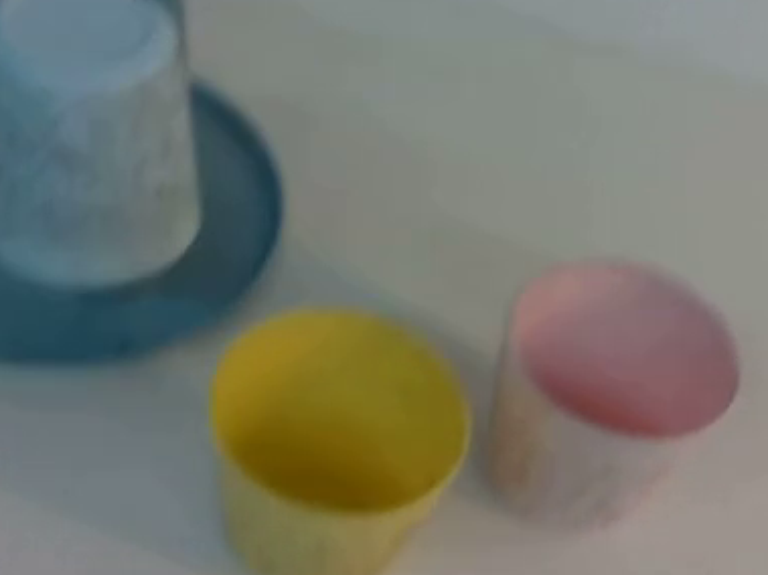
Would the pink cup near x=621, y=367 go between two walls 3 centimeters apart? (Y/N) N
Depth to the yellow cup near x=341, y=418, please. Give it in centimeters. 45.6 centimeters
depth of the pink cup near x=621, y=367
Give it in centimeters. 49.2 centimeters
